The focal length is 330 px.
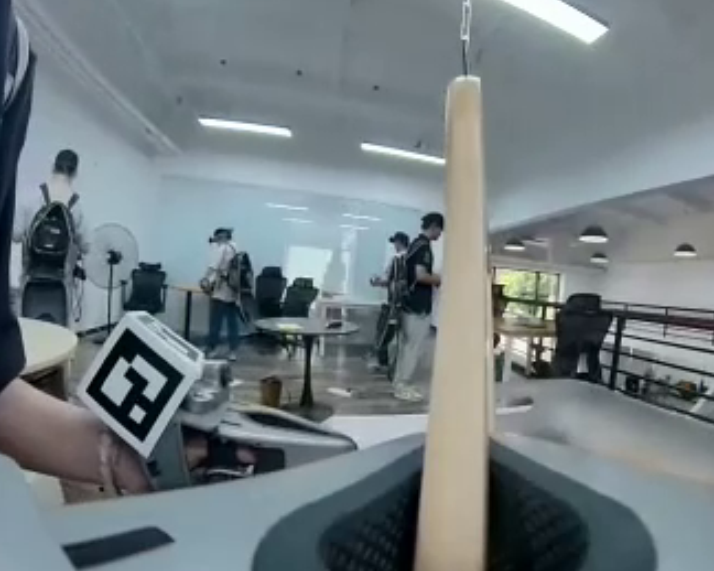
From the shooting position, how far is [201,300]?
544.9cm

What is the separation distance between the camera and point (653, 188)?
7.679ft

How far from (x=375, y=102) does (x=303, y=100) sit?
122.6 centimetres

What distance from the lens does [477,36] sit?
10.224ft

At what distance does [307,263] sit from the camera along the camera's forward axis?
619.0 cm

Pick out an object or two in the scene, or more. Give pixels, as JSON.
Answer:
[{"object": "hanger", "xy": [457, 360]}]

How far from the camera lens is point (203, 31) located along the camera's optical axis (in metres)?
3.92

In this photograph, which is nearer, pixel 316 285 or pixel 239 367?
pixel 239 367

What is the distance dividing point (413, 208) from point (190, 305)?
13.711 feet

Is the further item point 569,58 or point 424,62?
point 424,62

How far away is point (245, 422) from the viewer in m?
0.22

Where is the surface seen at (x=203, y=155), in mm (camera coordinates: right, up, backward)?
(-2875, 2287, -5935)

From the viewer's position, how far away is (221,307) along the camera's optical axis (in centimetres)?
447.6

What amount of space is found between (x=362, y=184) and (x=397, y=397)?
161.48 inches

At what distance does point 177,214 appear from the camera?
19.245 feet

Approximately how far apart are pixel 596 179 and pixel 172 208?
6662 millimetres

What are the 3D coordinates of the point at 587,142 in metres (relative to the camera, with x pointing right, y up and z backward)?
(2.754, 1.813, -3.230)
